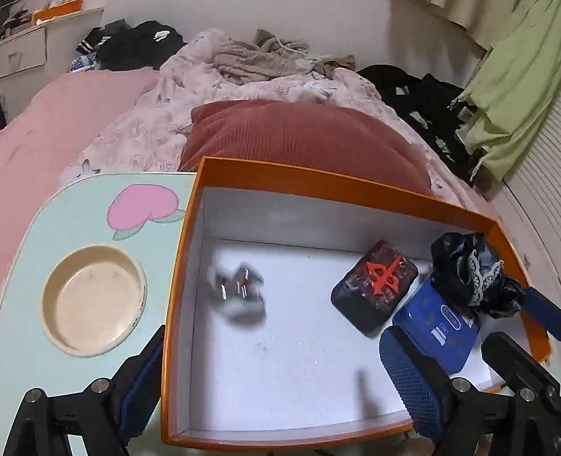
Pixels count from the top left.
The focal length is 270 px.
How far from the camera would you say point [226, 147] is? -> about 25.8 centimetres
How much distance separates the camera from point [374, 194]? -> about 15.9 centimetres
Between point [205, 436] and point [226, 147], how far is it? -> about 24.2 centimetres
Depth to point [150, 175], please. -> about 21.2 centimetres
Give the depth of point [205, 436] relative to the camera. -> about 8.1 centimetres
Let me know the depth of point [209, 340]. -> about 13.3 centimetres
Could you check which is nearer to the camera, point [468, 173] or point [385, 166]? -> point [385, 166]
